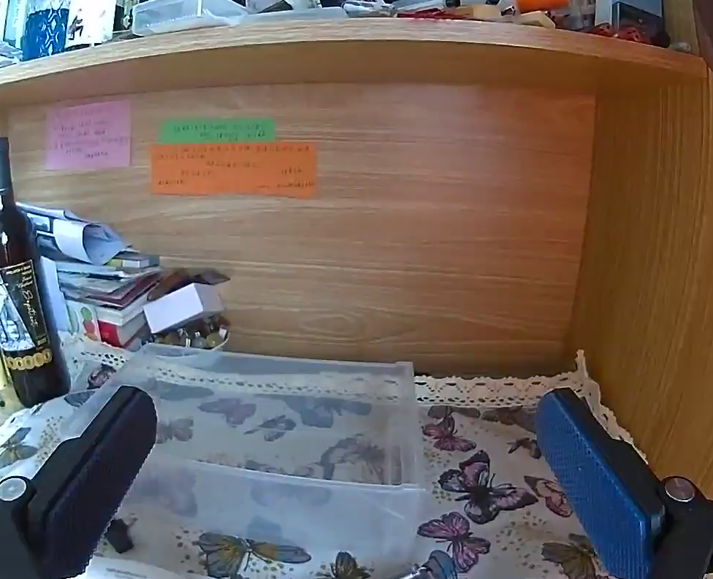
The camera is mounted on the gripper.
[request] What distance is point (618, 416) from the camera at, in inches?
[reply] 14.3
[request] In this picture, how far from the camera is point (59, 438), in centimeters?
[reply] 35.1
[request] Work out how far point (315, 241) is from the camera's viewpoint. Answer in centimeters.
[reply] 51.6
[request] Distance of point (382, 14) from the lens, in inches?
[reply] 9.8
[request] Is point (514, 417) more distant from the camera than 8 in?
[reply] Yes.
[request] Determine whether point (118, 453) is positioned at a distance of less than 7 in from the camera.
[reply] Yes.
